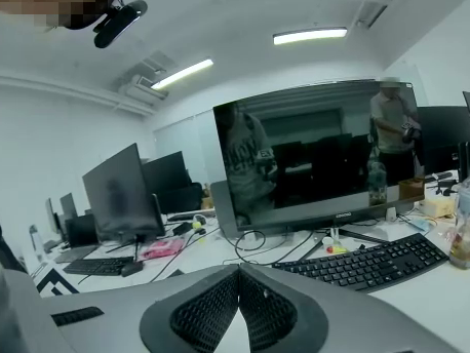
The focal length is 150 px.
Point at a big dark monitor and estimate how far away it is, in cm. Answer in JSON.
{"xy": [166, 174], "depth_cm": 95.3}
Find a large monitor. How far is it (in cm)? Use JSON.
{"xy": [326, 153], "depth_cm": 35.9}
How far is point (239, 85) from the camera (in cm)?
284.2
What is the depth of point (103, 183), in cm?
62.7
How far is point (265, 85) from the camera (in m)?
2.722
